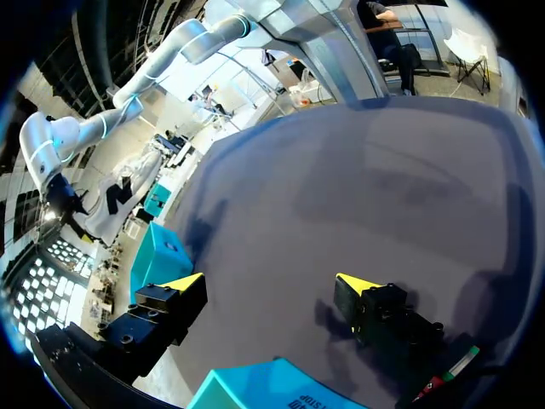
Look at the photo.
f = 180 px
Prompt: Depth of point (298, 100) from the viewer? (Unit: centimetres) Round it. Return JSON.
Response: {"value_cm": 225}

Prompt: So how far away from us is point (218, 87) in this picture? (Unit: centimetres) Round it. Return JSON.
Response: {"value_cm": 312}

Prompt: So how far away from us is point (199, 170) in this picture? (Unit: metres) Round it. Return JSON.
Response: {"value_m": 1.03}

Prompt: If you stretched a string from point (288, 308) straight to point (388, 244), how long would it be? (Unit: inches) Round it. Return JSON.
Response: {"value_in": 8}

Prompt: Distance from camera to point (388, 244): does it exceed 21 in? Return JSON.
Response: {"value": false}

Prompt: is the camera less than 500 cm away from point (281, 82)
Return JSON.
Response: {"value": true}

